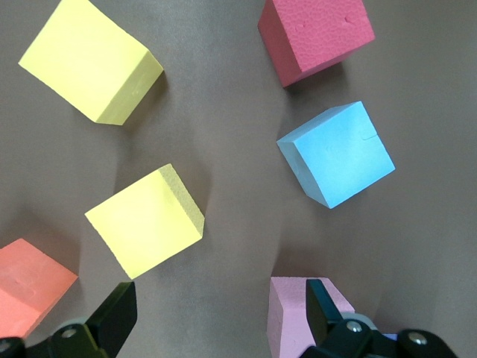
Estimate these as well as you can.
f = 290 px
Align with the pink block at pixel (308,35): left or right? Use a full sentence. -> Aligning the TCP with the pink block at pixel (308,35) requires a shift to the right.
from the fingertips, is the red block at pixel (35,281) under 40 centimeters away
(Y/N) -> Y
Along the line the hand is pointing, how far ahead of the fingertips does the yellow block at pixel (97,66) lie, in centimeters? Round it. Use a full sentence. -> Ignoring sideways offset, the yellow block at pixel (97,66) is ahead of the fingertips along the tool axis by 4 centimeters.
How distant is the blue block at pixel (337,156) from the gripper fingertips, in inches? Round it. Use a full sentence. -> The Euclidean distance from the gripper fingertips to the blue block at pixel (337,156) is 5 inches.
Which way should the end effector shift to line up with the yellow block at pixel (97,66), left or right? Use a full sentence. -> Aligning the TCP with the yellow block at pixel (97,66) requires a shift to the left.
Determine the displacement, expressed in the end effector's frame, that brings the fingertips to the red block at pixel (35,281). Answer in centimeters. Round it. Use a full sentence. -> In the end effector's own frame, reaching the red block at pixel (35,281) takes a move of 15 centimeters to the left, 3 centimeters down and 7 centimeters forward.
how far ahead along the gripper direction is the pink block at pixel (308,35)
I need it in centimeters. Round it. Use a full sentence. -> The forward offset of the pink block at pixel (308,35) from the gripper's fingertips along the gripper's pointing direction is 6 centimeters.
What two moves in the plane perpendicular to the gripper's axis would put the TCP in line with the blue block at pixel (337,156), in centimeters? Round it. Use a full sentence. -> To line the gripper up with the blue block at pixel (337,156) in its own frame, it should move 8 centimeters to the right and 7 centimeters up.
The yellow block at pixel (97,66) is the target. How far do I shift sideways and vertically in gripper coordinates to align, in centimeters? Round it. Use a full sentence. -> To line the gripper up with the yellow block at pixel (97,66) in its own frame, it should move 8 centimeters to the left and 13 centimeters up.
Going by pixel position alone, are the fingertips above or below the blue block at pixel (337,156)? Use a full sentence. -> In the image, the fingertips are below the blue block at pixel (337,156).
